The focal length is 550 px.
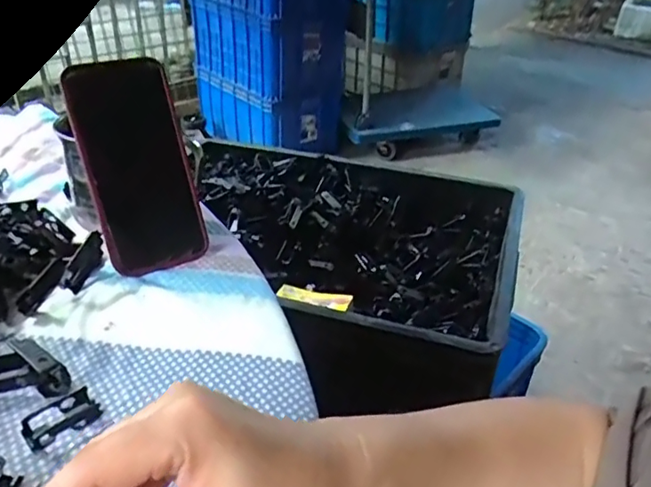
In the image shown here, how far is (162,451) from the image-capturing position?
19.7 cm

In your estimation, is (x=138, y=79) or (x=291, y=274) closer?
(x=138, y=79)

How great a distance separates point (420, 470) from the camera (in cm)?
25.1

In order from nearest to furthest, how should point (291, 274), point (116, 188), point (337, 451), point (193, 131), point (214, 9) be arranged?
1. point (337, 451)
2. point (116, 188)
3. point (291, 274)
4. point (214, 9)
5. point (193, 131)

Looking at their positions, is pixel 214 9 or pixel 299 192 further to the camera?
pixel 214 9

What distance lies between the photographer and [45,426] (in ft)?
1.024

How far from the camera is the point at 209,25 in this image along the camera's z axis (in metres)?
2.511

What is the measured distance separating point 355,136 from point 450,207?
5.406 ft

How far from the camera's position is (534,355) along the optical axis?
42.28 inches

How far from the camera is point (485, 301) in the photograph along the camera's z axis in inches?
31.44

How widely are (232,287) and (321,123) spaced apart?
218.6 cm

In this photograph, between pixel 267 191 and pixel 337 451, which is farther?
pixel 267 191

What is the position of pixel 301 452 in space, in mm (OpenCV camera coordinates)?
(-10, 83, 220)

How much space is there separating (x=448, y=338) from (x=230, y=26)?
2.120m

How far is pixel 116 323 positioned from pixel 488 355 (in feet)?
1.341

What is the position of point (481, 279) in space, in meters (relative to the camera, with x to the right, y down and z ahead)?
(0.243, 0.056, 0.863)

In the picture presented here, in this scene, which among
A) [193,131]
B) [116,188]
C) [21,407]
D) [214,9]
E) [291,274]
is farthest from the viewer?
[193,131]

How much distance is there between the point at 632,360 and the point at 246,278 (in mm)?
1415

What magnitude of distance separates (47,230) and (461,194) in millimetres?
658

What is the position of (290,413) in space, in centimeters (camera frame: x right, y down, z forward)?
(-2.1, 10.2, 33.2)

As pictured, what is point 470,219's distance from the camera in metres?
0.934

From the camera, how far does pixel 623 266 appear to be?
193.1 centimetres

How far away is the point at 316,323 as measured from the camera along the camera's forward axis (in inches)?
26.51
